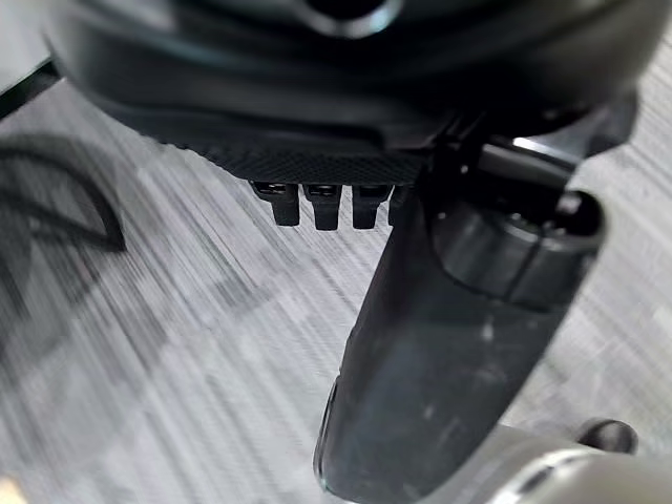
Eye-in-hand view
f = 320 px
| pixel (179, 219) distance to camera (cm) | 66 |
| pixel (92, 268) distance from viewpoint (cm) | 64 |
| farther item, pixel (167, 191) vs pixel (219, 348) | pixel (167, 191) |
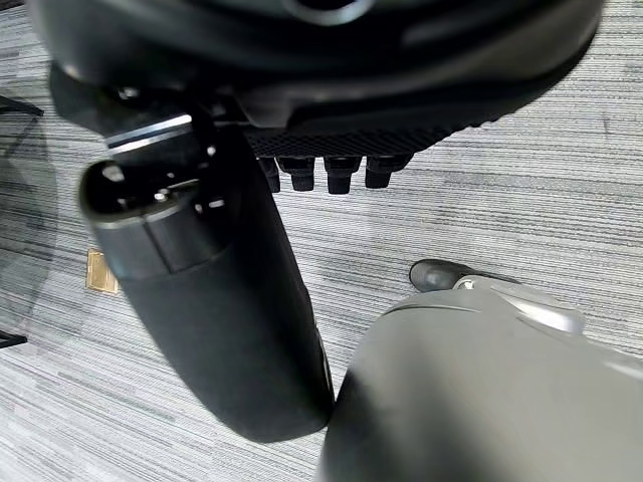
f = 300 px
| pixel (414, 129) distance to camera (cm) | 7 |
| pixel (291, 136) distance from viewpoint (cm) | 7 |
| farther item, pixel (495, 411) vs pixel (627, 321) | pixel (627, 321) |
